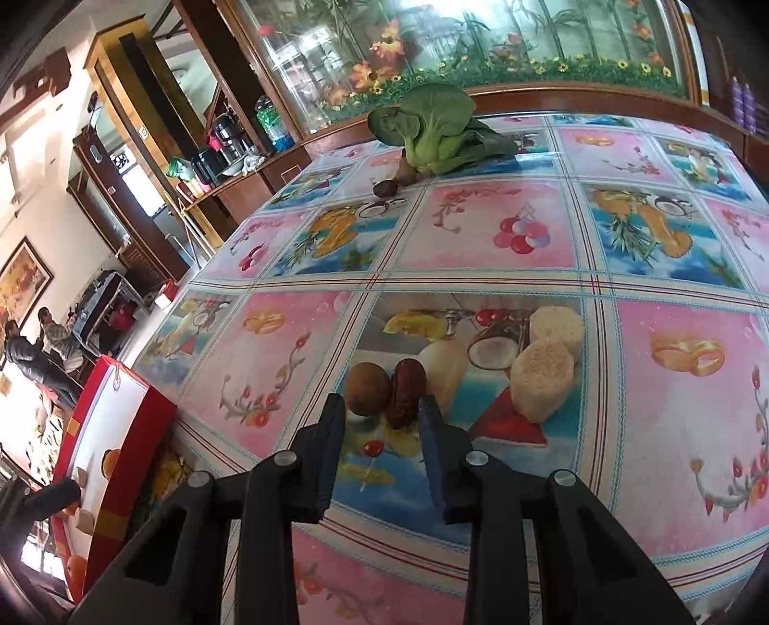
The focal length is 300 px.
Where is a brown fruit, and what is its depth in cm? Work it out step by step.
Position in the image: (366, 391)
Opposite edges: (366, 362), (366, 416)
Size in pixels = 416 - 362 = 54 px
Real size ≈ 2.4 cm
Depth = focal length * real size / size in pixels = 300 * 2.4 / 54 = 13.3 cm
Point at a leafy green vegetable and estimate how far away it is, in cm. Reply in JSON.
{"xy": [439, 133], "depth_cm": 24.3}
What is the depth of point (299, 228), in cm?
31.7
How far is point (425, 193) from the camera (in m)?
0.258
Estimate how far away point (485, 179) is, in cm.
24.1
